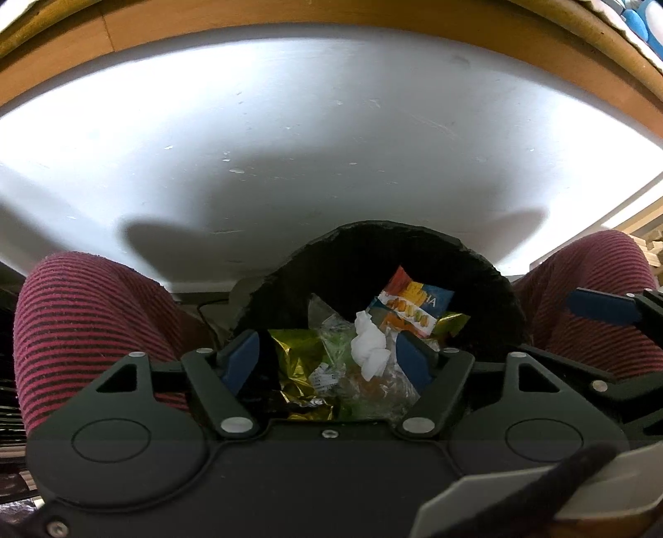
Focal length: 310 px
Q1. Give the depth of pixel <532, 109> relative to the camera. Report lengths in m. Number only.
A1. 0.221

Q2. Relative to the camera, is pixel <298, 78> nearer than pixel <252, 245>? (yes/no)
A2. Yes

Q3. Who's farther from the camera here, pixel <194, 184> or pixel <420, 360>?
A3. pixel <194, 184>

Q4. how far is pixel <405, 182> from pixel <252, 245> in real life
Report lengths in m. Number only.
A4. 0.237

Q5. Can you tell how far pixel <405, 182> is from the camera in m? Number only.
A5. 0.335

Q6. What's the camera's distance to pixel <273, 30> in m? Number only.
A6. 0.162

